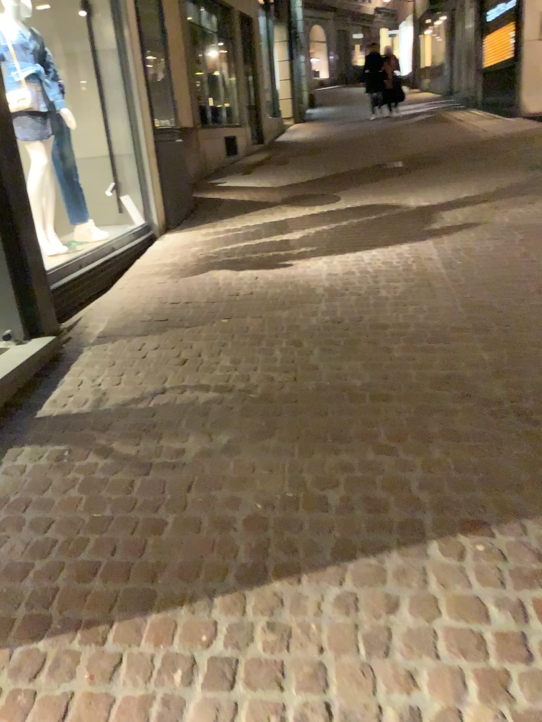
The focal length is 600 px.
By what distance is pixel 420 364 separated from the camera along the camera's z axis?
2.96 m

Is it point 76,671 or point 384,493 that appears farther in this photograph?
point 384,493

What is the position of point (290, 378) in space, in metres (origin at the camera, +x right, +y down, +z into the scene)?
(0.10, 0.12, 2.94)

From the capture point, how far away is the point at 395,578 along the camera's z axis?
1717mm

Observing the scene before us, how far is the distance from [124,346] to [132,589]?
75.7 inches

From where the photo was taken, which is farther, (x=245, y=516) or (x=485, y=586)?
(x=245, y=516)

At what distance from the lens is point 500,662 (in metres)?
1.44

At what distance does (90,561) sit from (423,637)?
3.36ft

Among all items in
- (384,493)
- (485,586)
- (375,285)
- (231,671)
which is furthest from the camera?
(375,285)

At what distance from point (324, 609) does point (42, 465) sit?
52.2 inches

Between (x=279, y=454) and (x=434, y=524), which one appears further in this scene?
(x=279, y=454)

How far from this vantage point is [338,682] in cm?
144

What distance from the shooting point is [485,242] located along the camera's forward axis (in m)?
4.74

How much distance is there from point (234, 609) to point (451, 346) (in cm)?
193

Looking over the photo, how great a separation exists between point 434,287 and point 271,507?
94.8 inches

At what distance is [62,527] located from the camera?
2.05 m

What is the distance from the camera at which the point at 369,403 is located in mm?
2646

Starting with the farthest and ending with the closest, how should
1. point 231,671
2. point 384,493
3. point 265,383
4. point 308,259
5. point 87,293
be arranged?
point 308,259, point 87,293, point 265,383, point 384,493, point 231,671

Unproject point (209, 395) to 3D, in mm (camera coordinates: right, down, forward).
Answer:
(-289, 198, 2852)

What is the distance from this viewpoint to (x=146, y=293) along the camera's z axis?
4363 millimetres

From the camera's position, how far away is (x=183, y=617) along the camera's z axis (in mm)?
1655

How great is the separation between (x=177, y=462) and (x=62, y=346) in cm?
157

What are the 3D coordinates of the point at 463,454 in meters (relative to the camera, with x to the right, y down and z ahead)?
(0.72, 0.38, 2.24)
